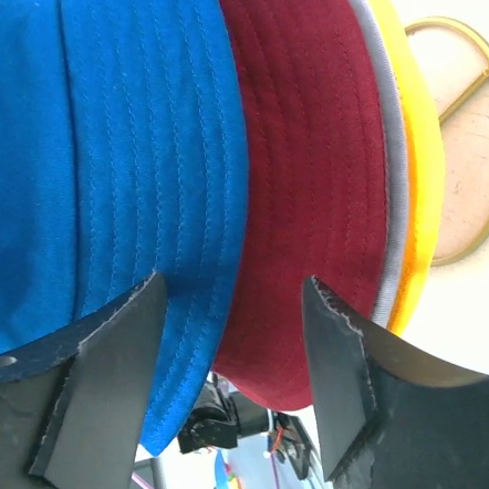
1. In the camera view, does sliding the blue hat @ (72, 164) toward the dark red hat @ (299, 45) mean moving it right or left?
Right
2. After releasing the dark red hat @ (299, 45), which way in the camera image should the wrist move to get to the blue hat @ (72, 164), left or right?
Left
